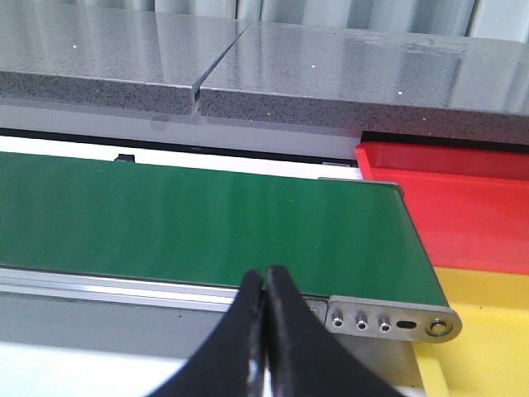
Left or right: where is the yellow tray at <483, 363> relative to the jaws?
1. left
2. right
2

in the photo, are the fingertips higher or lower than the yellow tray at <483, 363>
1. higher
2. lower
1

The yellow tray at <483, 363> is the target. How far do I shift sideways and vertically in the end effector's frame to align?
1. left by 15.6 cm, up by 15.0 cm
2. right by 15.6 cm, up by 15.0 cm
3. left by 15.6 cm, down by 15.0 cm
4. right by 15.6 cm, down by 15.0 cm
4

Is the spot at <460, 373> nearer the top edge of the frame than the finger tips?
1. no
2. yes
1

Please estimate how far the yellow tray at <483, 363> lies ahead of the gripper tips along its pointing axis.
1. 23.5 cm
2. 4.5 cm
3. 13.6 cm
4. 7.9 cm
3

